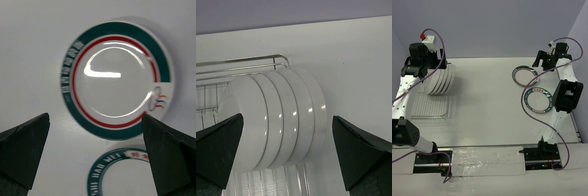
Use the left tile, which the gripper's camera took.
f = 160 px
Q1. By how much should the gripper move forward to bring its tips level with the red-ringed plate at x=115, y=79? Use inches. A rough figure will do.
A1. 5 in ahead.

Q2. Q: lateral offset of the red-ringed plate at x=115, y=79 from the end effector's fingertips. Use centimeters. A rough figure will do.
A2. About 3 cm to the right.

